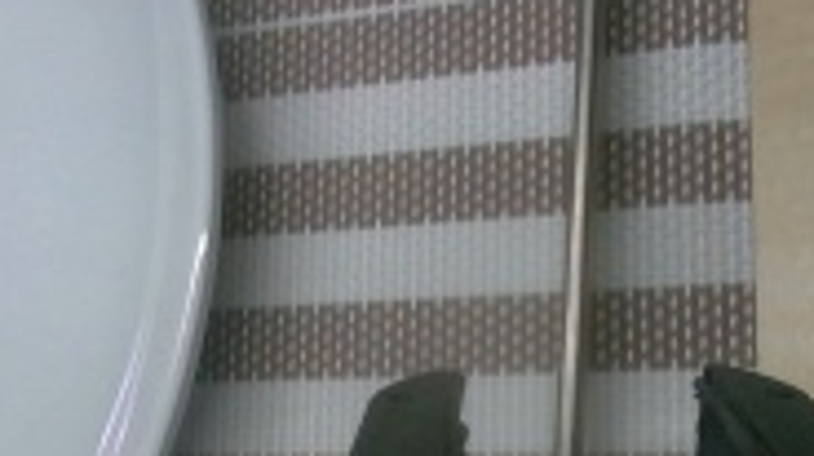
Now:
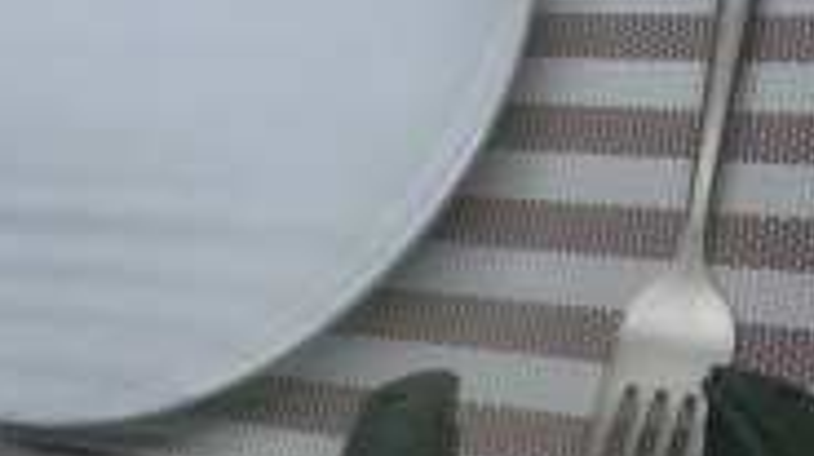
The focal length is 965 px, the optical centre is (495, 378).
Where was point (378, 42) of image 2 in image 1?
[41, 245]
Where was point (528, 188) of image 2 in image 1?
[277, 435]
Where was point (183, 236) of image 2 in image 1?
out of view
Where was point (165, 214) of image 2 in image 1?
out of view
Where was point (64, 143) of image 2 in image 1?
out of view
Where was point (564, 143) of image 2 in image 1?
[316, 363]
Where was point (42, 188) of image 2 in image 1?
out of view
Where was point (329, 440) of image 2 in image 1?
out of view
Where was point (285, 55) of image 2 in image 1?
out of view
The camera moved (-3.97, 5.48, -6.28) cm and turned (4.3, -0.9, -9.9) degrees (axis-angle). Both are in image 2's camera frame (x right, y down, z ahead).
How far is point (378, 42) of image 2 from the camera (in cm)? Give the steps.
In image 1: (41, 245)
Lens distortion: small
Without the rotation = (41, 245) rotated by (-4.3, 0.9, 9.9) degrees = (87, 245)
Shift in x = 87 - 378 = -291 px
Pixels from centre = 87 - 495 = -408 px
Depth = (focal length × move right - pixels from centre × move ahead) / shift = (965 × (-3.97) - (-408) × (-6.28)) / (-291) = (-3831.05 - 2562.24) / (-291) = -6393.29 / (-291) = 22.0 cm
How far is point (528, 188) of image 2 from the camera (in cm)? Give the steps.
In image 1: (277, 435)
Lens distortion: small
Without the rotation = (277, 435) rotated by (-4.3, 0.9, 9.9) degrees = (279, 470)
Shift in y = 470 - 188 = 282 px
Pixels from centre = 470 - 378 = 92 px
Depth = (focal length × move down - pixels from centre × move ahead) / shift = (965 × 5.48 - 92 × (-6.28)) / 282 = (5288.2 - (-577.76)) / 282 = 5865.96 / 282 = 20.8 cm
